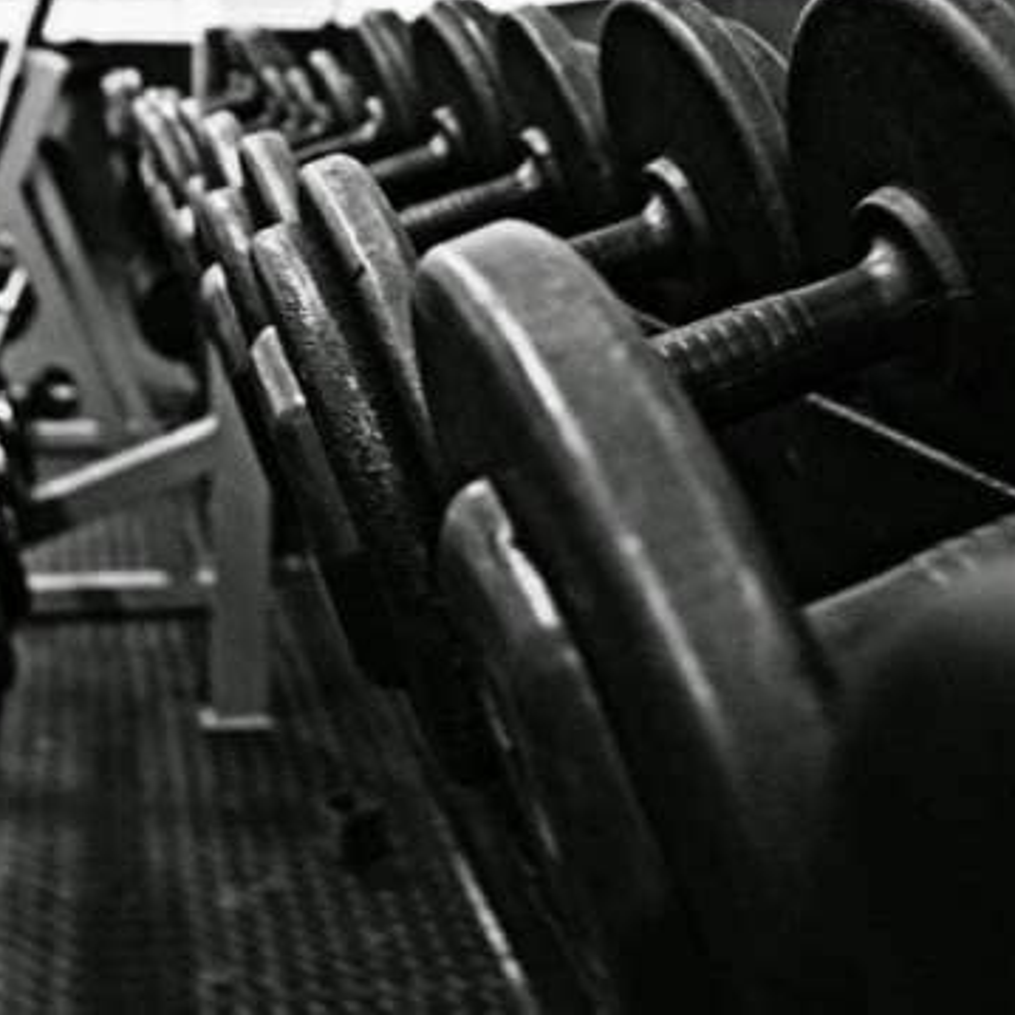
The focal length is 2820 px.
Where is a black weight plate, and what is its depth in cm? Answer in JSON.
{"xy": [374, 487], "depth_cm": 107.8}
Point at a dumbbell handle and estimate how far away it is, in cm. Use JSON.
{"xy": [821, 318], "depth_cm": 113.4}
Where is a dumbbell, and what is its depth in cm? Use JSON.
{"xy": [931, 40], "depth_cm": 111.9}
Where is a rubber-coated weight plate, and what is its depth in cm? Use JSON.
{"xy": [996, 213], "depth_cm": 111.2}
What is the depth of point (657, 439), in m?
0.786
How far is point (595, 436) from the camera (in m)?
0.785
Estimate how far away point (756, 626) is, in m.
0.758
